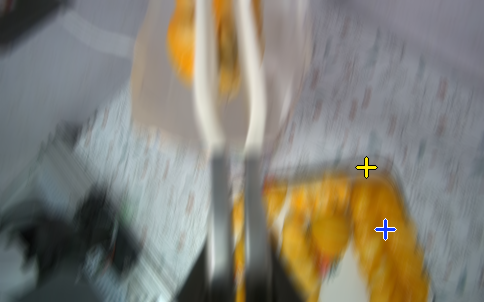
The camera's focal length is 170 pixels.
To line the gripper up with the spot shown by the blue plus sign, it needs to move 10.3 inches right.
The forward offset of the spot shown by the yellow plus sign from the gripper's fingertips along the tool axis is 8.6 inches.
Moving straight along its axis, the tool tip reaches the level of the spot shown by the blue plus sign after 5.6 inches.
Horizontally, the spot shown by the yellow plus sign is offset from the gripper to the right.
